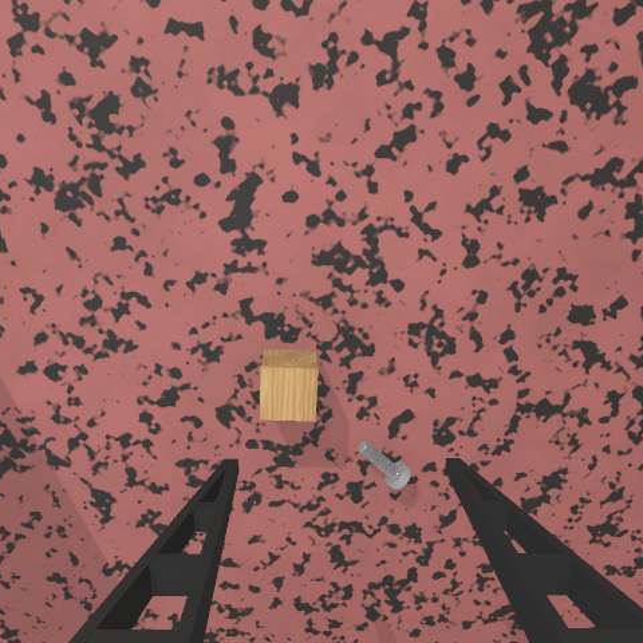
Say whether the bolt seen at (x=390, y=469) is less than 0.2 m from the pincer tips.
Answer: Yes.
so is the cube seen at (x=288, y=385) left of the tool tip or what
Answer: Yes.
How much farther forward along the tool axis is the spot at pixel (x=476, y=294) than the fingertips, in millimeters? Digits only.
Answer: 102
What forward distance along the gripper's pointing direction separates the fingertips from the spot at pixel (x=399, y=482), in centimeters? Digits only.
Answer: 8.7
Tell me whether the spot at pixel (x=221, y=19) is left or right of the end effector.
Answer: left
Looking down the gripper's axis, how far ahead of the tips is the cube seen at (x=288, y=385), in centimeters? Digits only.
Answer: 7.3
